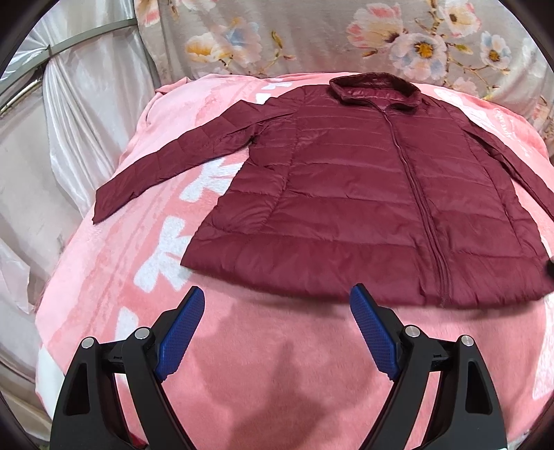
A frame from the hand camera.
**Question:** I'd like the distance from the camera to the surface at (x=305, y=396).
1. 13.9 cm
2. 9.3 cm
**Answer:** 1

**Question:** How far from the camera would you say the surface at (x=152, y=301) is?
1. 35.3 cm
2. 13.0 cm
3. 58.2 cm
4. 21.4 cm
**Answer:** 4

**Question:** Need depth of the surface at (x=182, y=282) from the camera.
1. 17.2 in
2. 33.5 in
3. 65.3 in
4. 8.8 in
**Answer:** 4

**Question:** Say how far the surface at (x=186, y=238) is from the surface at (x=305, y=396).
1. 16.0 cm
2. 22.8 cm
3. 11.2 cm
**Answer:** 2

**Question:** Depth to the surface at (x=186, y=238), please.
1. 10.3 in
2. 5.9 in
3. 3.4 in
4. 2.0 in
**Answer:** 1

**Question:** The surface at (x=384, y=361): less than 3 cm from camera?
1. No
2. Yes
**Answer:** 1

